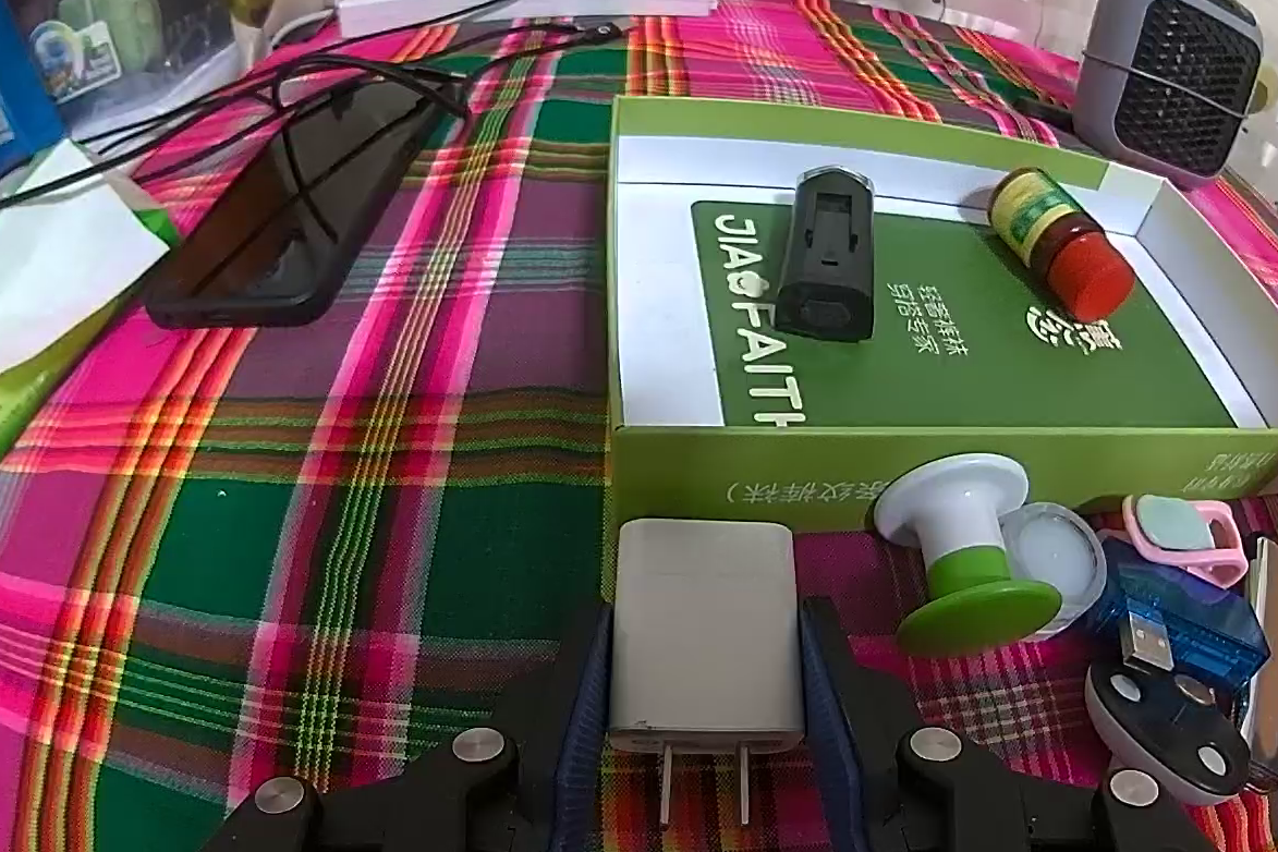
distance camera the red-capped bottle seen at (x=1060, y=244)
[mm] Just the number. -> 188
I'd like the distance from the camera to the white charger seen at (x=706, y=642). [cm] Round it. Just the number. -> 11
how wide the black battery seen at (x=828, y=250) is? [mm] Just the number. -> 24
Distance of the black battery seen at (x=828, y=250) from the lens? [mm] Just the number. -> 176
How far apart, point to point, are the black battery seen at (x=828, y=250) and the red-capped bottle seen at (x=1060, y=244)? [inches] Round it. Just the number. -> 3
